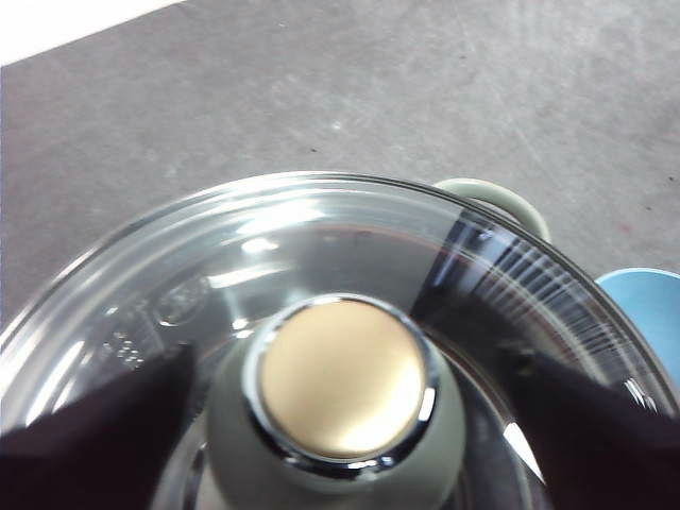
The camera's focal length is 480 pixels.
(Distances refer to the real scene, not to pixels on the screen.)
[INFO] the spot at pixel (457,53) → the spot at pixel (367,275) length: 16 inches.
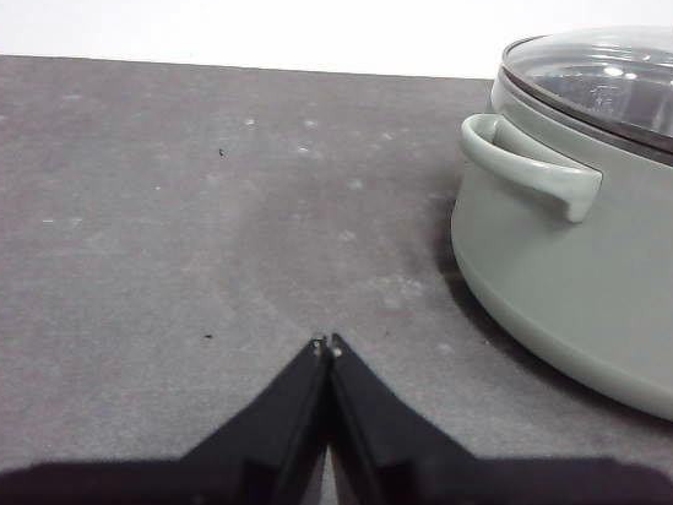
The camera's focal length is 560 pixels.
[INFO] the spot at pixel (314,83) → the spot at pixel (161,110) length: 9 inches.
